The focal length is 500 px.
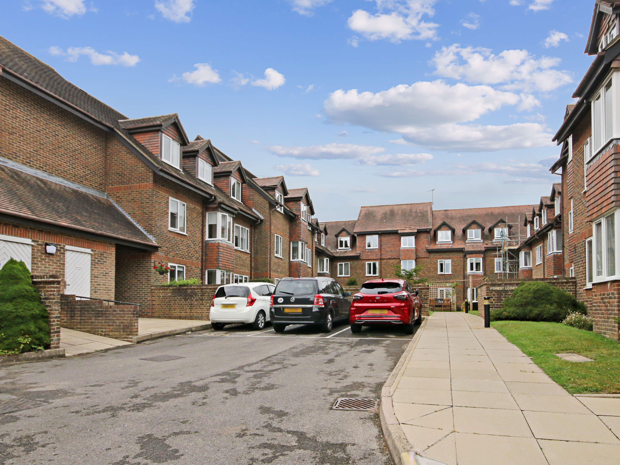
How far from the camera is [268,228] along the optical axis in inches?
1271

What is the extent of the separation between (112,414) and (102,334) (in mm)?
8161

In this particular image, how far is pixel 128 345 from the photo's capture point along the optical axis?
41.8 feet

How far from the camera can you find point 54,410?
6080 millimetres

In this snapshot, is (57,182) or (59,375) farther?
(57,182)

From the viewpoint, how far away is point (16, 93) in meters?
16.5

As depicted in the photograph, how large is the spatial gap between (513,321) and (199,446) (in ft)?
47.2

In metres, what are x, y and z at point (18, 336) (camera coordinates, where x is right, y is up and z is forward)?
(-5.70, -2.05, 10.16)

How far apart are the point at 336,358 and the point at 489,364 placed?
3.10 meters

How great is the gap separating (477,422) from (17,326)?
907 centimetres

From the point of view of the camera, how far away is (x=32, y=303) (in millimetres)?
10612

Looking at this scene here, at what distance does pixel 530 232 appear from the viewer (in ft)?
124

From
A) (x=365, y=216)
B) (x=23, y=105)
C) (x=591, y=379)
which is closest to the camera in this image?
(x=591, y=379)

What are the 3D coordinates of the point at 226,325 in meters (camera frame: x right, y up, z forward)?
(-3.10, -3.50, 18.96)

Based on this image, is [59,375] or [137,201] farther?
[137,201]

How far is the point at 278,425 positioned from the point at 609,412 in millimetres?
3496

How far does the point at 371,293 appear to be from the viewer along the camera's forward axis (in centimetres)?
1456

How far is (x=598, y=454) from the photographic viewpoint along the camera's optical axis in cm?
396

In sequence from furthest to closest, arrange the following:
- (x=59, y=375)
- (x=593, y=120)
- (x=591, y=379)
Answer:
(x=593, y=120) > (x=59, y=375) > (x=591, y=379)

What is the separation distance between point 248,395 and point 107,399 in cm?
181

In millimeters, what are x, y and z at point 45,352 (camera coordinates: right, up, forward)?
(-5302, -2416, 10386)

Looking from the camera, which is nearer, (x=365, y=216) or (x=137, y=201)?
(x=137, y=201)

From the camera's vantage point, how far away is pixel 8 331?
398 inches
